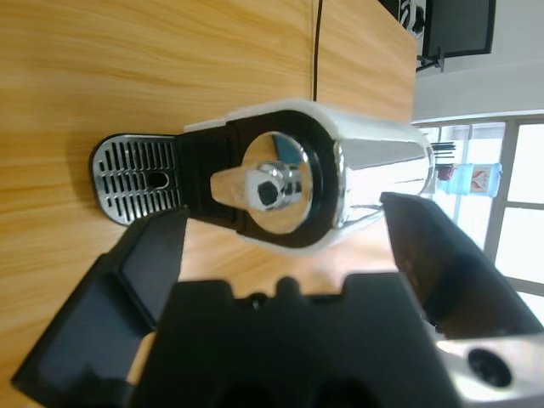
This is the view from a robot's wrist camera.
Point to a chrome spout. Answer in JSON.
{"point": [270, 186]}
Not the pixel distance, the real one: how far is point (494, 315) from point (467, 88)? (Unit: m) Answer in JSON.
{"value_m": 2.014}
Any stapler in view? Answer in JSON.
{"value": false}
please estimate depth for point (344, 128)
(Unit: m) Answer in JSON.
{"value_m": 0.142}
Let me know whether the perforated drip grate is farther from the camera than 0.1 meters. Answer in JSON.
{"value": true}
